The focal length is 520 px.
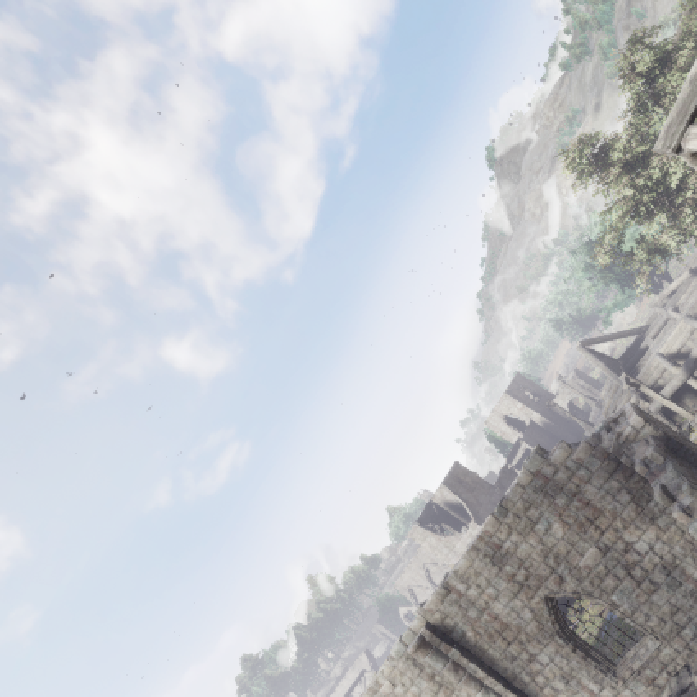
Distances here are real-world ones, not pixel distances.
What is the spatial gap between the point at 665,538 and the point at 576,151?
51.1 feet

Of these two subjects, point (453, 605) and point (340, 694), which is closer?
point (453, 605)

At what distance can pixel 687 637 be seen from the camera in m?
13.5

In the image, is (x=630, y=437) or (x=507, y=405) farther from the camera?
(x=507, y=405)

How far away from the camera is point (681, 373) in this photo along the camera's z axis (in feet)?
75.2

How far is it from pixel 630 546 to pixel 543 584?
9.49 feet

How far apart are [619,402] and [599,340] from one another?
4.57m

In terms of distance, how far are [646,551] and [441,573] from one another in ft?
139

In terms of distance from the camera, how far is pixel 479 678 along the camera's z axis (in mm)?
16069

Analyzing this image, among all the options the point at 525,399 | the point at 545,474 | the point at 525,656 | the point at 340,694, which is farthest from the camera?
the point at 340,694

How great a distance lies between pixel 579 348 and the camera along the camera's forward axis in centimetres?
3087

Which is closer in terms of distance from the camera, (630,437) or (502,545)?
(630,437)

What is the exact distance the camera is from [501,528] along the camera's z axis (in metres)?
15.5

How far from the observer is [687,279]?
2964 centimetres

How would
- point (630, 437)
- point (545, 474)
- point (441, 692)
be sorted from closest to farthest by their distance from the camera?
point (630, 437)
point (545, 474)
point (441, 692)

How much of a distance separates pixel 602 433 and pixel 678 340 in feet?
46.3

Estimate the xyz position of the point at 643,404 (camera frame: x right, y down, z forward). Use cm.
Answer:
(1449, 275, 2379)

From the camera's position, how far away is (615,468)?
1391 cm

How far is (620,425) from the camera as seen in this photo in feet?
44.8

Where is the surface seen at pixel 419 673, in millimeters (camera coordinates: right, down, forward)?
(2549, 11310, 17345)

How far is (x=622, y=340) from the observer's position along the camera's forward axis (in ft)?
203

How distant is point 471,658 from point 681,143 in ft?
51.8

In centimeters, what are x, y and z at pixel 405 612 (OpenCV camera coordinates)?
(678, 2967, 5650)
